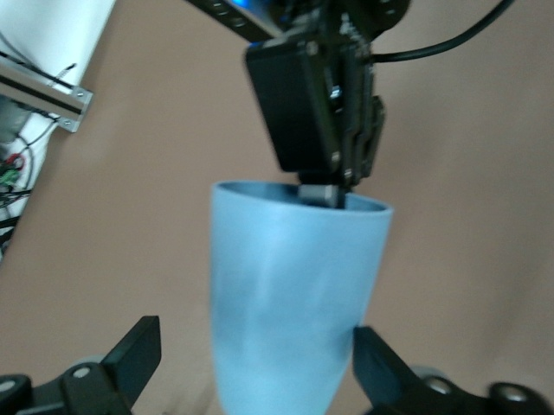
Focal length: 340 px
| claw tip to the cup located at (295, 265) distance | 5 centimeters |
